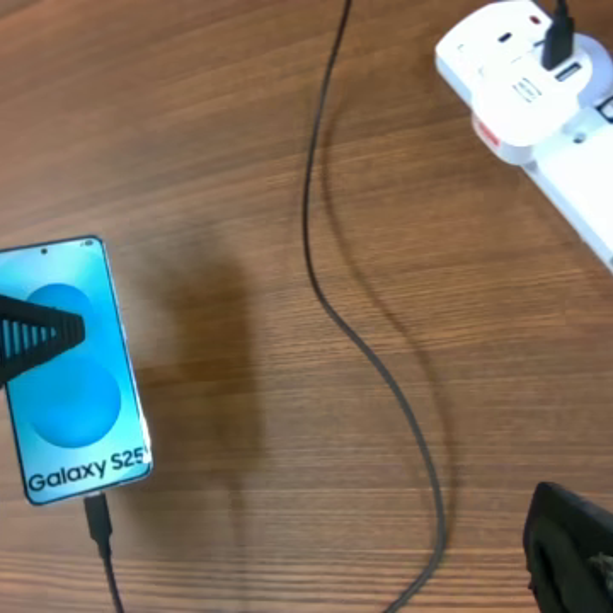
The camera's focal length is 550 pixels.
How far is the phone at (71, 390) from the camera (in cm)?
30.8
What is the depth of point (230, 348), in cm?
39.4
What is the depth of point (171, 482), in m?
0.39
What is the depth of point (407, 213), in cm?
36.9
